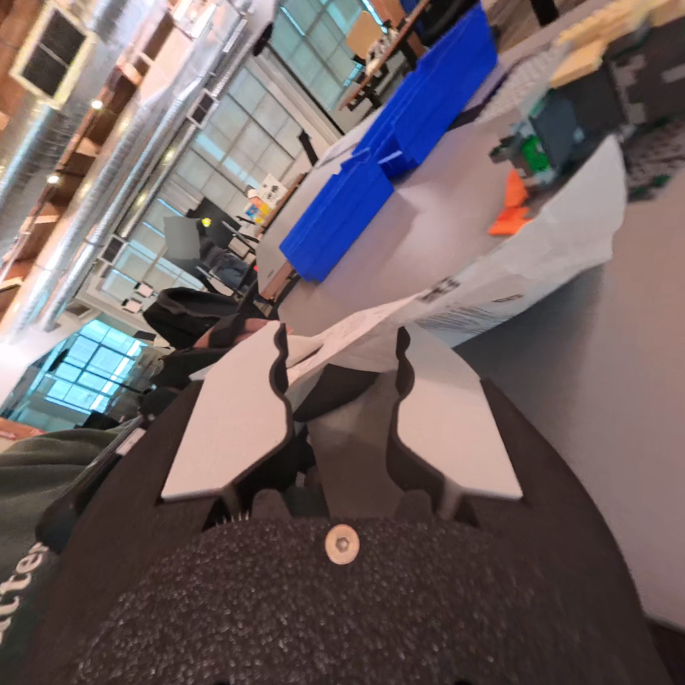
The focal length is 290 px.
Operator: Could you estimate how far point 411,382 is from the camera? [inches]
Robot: Somewhere near 3.6 in.
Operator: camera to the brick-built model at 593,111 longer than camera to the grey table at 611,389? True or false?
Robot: true
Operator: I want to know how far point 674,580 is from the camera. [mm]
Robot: 120 mm or so.
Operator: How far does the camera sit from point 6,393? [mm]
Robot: Close to 4154 mm.
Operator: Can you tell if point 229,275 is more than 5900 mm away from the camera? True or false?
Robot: false
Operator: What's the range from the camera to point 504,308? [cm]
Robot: Roughly 13.9 cm.
